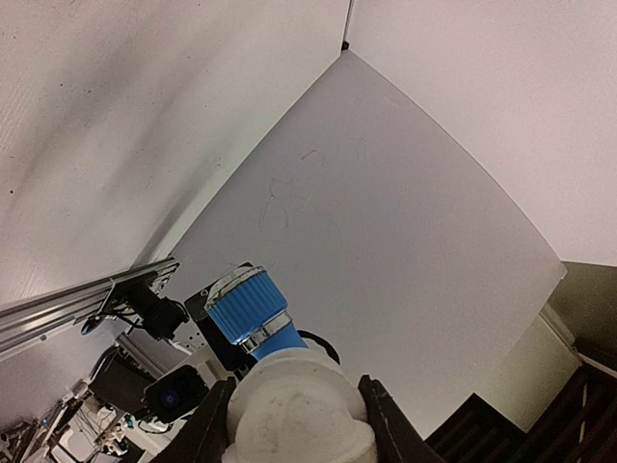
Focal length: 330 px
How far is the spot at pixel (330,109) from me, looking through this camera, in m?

0.814

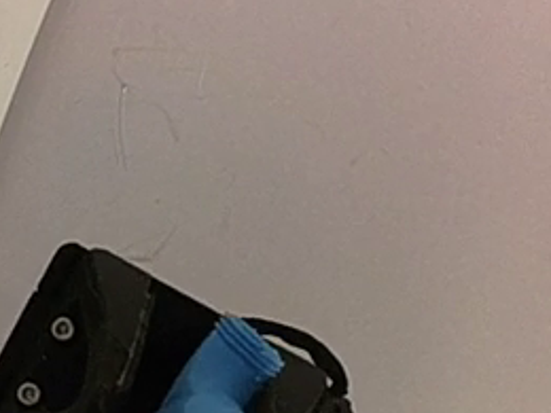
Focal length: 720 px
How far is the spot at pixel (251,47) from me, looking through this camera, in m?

0.799

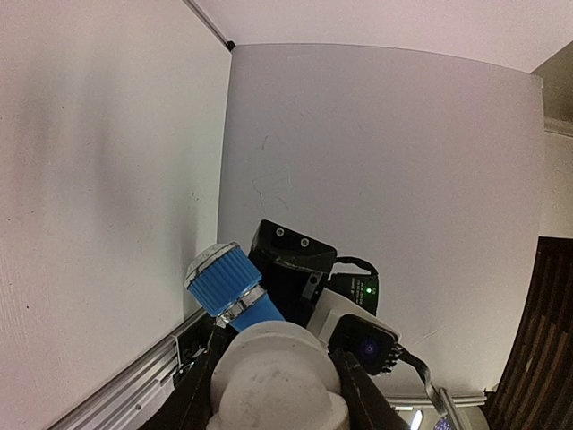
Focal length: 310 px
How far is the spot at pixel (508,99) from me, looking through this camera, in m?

0.676

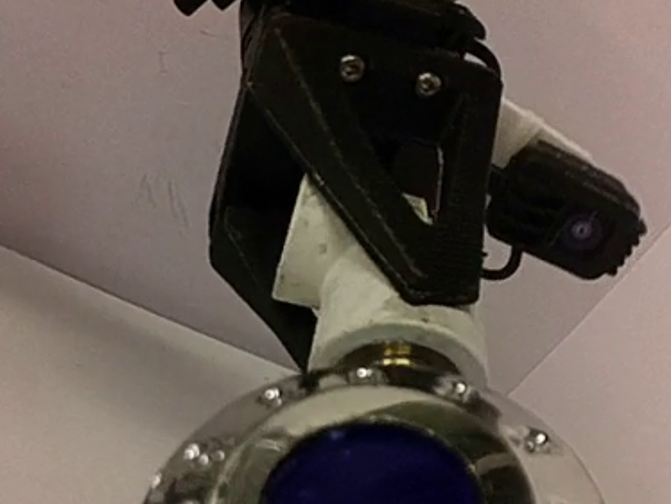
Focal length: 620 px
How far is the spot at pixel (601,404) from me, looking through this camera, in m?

0.656

